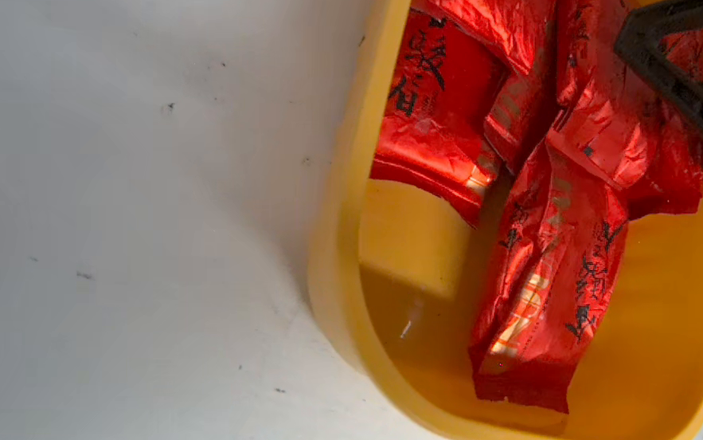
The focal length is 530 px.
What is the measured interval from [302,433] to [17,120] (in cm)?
11.6

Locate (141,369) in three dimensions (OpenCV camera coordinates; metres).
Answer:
(-0.057, 0.041, 0.176)

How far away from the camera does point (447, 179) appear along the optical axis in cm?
19.7

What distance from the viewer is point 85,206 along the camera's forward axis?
0.18 meters

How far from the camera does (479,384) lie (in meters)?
0.19

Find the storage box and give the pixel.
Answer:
(337, 268)

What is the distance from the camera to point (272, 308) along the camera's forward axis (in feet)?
0.63

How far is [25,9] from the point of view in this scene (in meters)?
0.18

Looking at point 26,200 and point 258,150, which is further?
point 258,150

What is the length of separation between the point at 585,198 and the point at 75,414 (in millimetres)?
173

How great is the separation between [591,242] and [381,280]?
83 mm

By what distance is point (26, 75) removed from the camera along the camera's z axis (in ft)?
0.59

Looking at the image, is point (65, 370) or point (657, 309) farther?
point (657, 309)

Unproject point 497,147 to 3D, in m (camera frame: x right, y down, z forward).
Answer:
(0.056, -0.026, 0.198)

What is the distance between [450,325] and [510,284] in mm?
34

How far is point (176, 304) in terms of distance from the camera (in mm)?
182

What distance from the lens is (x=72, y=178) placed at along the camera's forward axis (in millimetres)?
178
